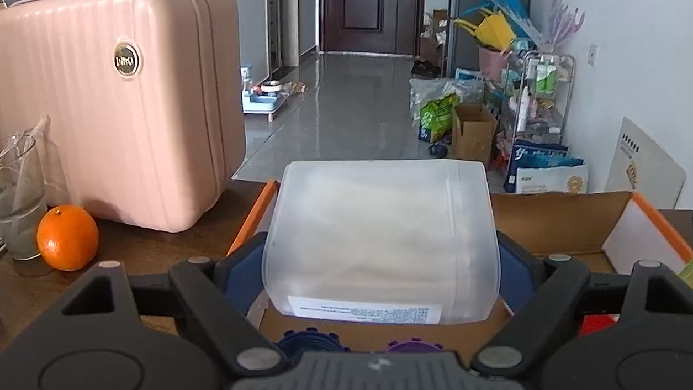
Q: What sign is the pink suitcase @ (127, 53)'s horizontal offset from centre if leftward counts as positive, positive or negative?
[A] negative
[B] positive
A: B
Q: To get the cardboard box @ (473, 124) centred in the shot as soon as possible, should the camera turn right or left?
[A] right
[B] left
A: A
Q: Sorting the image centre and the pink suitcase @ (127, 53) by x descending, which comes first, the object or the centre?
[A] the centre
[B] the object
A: A
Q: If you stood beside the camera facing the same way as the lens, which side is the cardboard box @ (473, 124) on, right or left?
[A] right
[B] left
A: A
